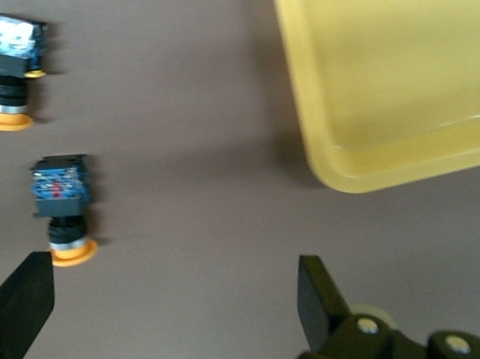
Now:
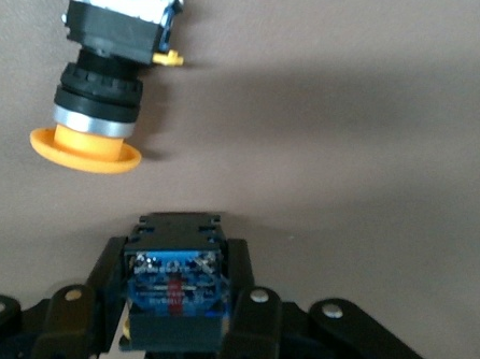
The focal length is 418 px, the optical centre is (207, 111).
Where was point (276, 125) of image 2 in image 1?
[104, 100]
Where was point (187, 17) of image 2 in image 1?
[49, 48]
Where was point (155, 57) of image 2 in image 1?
[27, 74]
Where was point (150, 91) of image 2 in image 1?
[34, 88]
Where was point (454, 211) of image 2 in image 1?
[204, 137]
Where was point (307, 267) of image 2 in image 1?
[132, 173]
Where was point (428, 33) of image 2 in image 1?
[175, 48]
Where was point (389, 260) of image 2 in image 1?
[174, 166]
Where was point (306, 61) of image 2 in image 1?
[115, 66]
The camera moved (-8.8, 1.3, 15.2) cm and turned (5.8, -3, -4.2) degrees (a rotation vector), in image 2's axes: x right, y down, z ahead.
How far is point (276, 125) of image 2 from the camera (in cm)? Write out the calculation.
Match in image 1: (104, 100)
Lens distortion: small
Corrected for the turn = (104, 100) rotated by (-5.8, 3, 4.2) degrees = (126, 136)
Shift in x = 126 − 276 = -150 px
Pixels from centre = 126 − 207 = -81 px
Depth = (focal length × move right − pixels from centre × move ahead) / shift = (418 × (-8.8) − (-81) × 15.2) / (-150) = (-3678.4 − (-1231.2)) / (-150) = -2447.2 / (-150) = 16.3 cm
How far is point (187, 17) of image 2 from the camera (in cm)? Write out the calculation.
Match in image 1: (49, 48)
Lens distortion: small
Corrected for the turn = (49, 48) rotated by (-5.8, 3, 4.2) degrees = (78, 81)
Shift in x = 78 − 187 = -109 px
Pixels from centre = 78 − 207 = -129 px
Depth = (focal length × move right − pixels from centre × move ahead) / shift = (418 × (-8.8) − (-129) × 15.2) / (-109) = (-3678.4 − (-1960.8)) / (-109) = -1717.6 / (-109) = 15.8 cm
